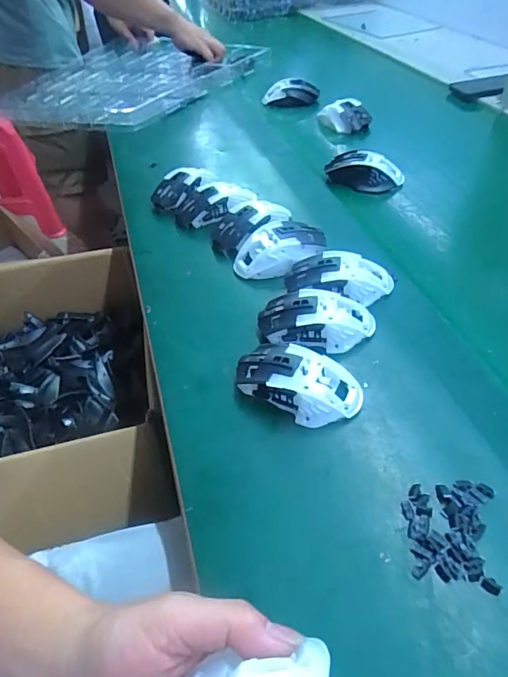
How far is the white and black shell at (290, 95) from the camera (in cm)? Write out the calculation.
Edges: (264, 94), (319, 94)
Real size ≈ 11.1 cm
Apparent size = 319 − 264 = 55 px
Focal length ≈ 450 px
Depth = focal length × real size ÷ apparent size = 450 × 11.1 ÷ 55 = 90.8 cm
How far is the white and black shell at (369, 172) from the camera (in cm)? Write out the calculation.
Edges: (325, 165), (403, 184)
Real size ≈ 11.8 cm
Apparent size = √((403 − 325)² + (184 − 165)²) = 80 px
Depth = focal length × real size ÷ apparent size = 450 × 11.8 ÷ 80 = 66.4 cm
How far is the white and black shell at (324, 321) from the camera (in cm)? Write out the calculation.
Edges: (259, 312), (374, 333)
Real size ≈ 12.0 cm
Apparent size = √((374 − 259)² + (333 − 312)²) = 117 px
Depth = focal length × real size ÷ apparent size = 450 × 12.0 ÷ 117 = 46.2 cm
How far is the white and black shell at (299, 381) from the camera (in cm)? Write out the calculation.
Edges: (246, 354), (357, 415)
Real size ≈ 11.6 cm
Apparent size = √((357 − 246)² + (415 − 354)²) = 127 px
Depth = focal length × real size ÷ apparent size = 450 × 11.6 ÷ 127 = 41.1 cm
